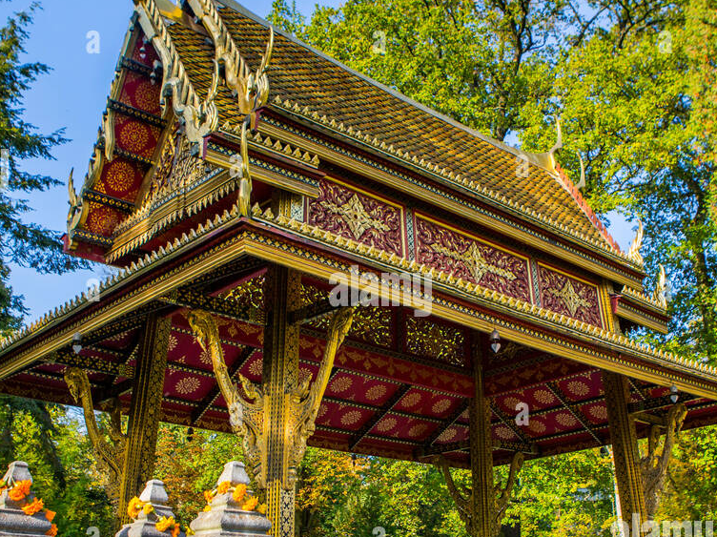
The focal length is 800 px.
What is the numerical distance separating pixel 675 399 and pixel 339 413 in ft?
17.5

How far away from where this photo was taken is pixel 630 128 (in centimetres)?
2345

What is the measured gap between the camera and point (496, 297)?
871 centimetres

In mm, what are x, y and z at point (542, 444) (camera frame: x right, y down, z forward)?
(3524, 3364, 14933)

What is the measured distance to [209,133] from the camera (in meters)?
8.29

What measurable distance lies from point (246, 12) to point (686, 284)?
1633 cm

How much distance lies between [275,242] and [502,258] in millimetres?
5637

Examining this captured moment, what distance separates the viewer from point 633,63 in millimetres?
24532

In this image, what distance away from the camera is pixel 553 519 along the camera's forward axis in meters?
21.5

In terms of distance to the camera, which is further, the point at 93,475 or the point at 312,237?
the point at 93,475

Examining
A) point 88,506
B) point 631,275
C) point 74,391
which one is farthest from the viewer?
point 88,506

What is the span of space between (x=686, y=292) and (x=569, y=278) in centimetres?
1143

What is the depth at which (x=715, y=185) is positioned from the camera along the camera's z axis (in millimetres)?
20490

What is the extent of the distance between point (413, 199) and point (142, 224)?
359cm

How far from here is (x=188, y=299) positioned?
8.05 metres

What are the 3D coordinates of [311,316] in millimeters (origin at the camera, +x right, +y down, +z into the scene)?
(-475, 490, 8067)

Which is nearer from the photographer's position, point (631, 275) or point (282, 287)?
point (282, 287)

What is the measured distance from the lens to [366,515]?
2996 cm

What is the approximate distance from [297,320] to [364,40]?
18.8 metres

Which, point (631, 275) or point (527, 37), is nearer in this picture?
point (631, 275)

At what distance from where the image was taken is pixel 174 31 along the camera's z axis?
1031 cm

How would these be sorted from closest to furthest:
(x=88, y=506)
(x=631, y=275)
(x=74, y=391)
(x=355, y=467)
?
(x=74, y=391) < (x=631, y=275) < (x=88, y=506) < (x=355, y=467)

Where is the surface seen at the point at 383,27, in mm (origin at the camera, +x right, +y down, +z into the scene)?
(815, -7523, 25690)
